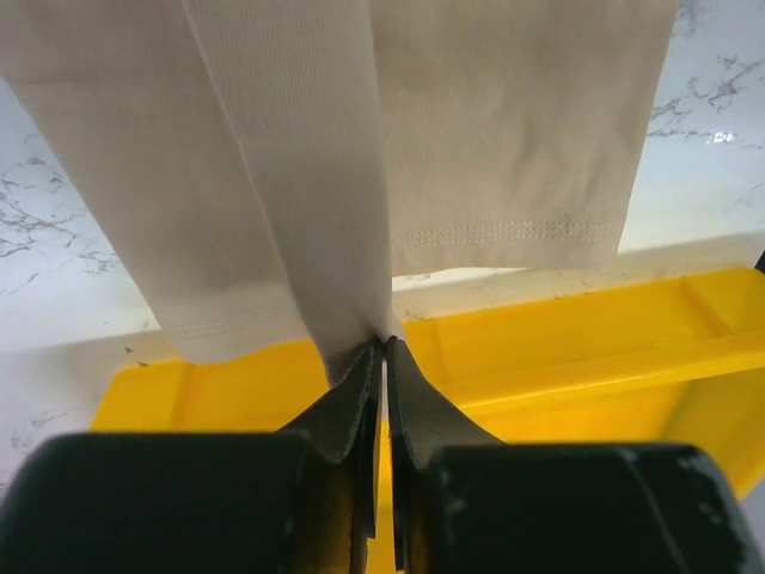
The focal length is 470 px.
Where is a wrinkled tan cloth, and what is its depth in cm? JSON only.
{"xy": [203, 95], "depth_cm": 15.6}
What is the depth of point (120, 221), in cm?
18.2
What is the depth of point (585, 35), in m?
0.153
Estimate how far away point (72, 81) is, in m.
0.148
